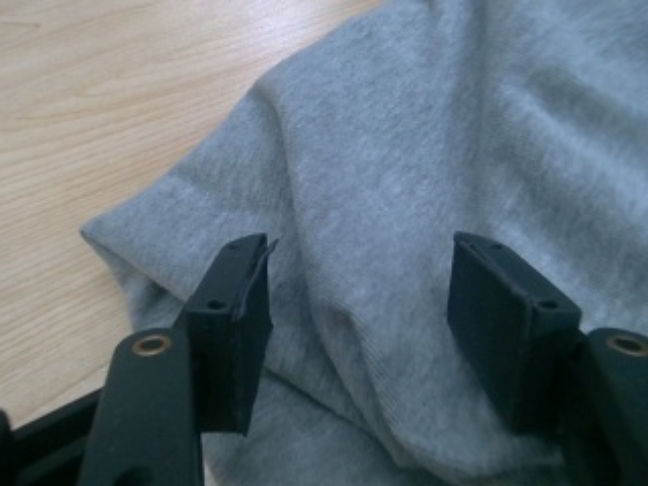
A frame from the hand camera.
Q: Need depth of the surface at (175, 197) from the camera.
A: 106 mm
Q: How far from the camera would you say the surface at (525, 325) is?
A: 70 mm
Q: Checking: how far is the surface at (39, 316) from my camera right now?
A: 121 mm
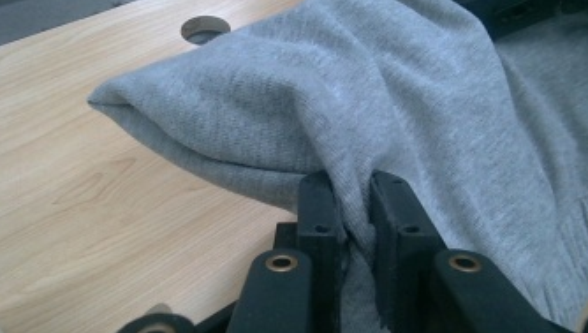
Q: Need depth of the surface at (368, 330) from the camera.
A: 94 mm
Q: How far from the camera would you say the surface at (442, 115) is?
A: 134 mm
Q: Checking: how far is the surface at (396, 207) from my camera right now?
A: 86 mm
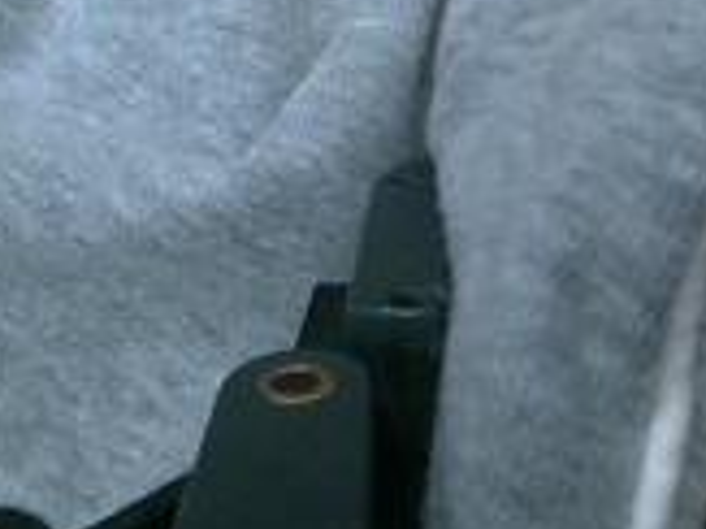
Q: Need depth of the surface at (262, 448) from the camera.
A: 67 mm
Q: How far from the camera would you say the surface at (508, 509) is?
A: 70 mm
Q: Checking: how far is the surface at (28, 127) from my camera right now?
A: 135 mm
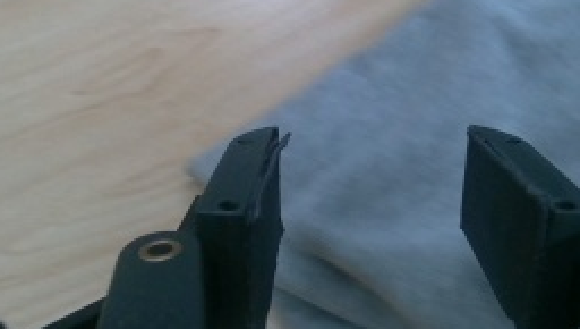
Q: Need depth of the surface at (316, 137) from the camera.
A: 179 mm
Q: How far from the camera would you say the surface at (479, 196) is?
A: 95 mm
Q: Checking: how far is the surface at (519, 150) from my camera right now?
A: 89 mm
